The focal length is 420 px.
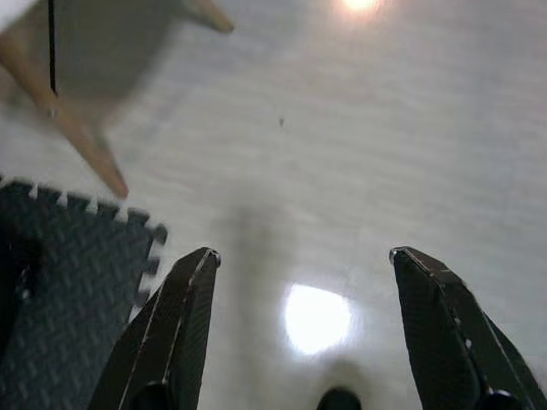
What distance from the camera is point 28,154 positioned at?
837mm

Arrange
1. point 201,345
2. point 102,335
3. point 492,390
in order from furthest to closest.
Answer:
point 102,335
point 201,345
point 492,390

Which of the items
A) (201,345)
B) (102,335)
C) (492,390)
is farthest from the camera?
(102,335)

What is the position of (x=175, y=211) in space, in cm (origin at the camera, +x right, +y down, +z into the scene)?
(-18.3, 1.2, 77.8)

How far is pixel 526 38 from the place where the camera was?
2.664ft

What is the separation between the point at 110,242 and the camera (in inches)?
29.91

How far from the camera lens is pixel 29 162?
2.728 feet

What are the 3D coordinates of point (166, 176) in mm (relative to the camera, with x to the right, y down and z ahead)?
(-204, -54, 802)

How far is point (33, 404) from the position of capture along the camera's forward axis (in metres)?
0.699

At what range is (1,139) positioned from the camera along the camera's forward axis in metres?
0.852

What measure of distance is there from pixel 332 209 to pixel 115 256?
0.397 meters

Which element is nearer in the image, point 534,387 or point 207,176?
point 534,387

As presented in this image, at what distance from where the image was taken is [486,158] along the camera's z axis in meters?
0.786

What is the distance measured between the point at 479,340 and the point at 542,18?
0.972 m

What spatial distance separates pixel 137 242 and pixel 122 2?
51.8 centimetres

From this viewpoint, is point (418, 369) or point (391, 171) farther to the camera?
point (391, 171)

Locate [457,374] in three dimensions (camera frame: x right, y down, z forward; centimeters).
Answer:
(3.3, 3.0, 7.3)

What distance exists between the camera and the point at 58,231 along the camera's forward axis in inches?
30.62

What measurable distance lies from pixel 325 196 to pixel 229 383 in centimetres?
36.0

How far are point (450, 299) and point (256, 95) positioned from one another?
0.782 metres

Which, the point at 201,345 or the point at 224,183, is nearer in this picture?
the point at 201,345

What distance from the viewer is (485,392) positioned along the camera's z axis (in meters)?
0.065

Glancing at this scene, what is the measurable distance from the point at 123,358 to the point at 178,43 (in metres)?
0.887
